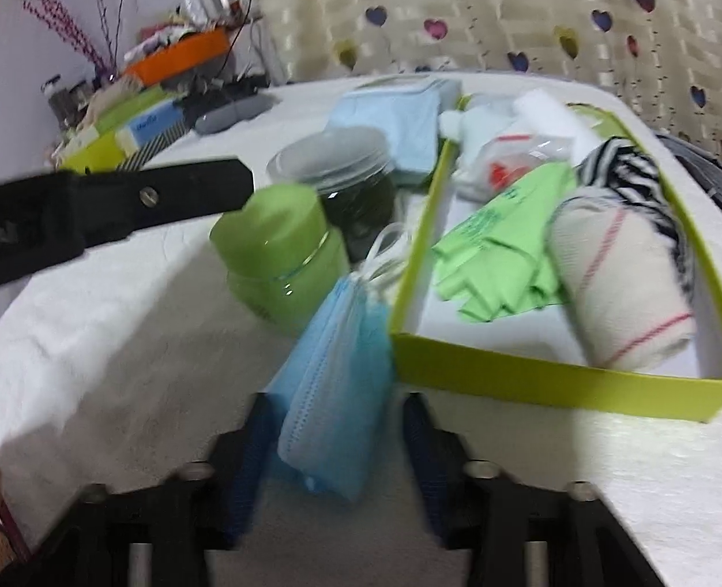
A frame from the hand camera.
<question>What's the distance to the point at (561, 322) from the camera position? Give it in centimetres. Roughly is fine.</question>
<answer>14 centimetres.</answer>
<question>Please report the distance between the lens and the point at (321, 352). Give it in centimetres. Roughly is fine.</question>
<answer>11 centimetres.</answer>
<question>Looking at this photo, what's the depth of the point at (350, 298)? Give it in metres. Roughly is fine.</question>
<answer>0.13 metres.</answer>
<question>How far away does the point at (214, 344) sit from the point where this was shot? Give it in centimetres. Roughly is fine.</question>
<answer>18 centimetres.</answer>
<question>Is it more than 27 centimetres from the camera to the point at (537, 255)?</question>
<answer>No.</answer>
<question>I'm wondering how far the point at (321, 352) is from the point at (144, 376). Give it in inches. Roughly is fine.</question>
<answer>5 inches.</answer>
